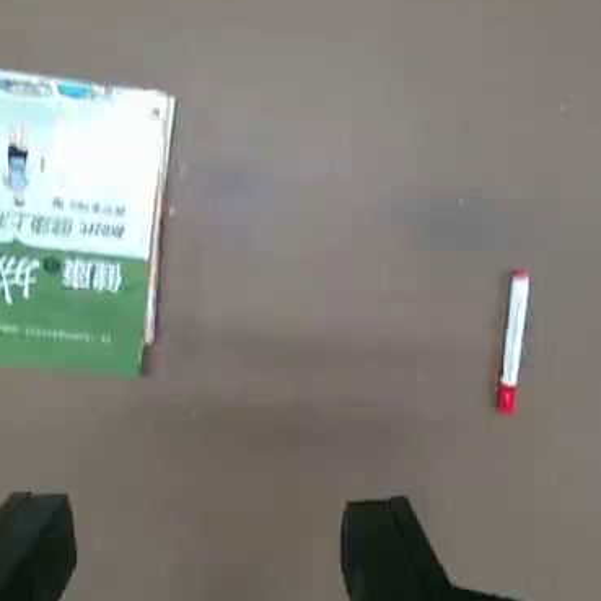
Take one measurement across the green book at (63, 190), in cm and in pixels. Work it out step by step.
Actual span ≈ 26.4 cm
Endpoints: (47, 365), (74, 82)
Span in pixels = √((74 - 47)² + (365 - 82)²) = 284 px
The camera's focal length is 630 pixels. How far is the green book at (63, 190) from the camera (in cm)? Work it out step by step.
Depth = focal length · actual span / span in pixels = 630 · 26.4 / 284 = 58.6 cm
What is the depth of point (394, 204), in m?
0.608
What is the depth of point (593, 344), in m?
0.627
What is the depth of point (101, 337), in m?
0.597
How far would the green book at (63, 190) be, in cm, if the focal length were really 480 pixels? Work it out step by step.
Depth = focal length · actual span / span in pixels = 480 · 26.4 / 284 = 44.6 cm
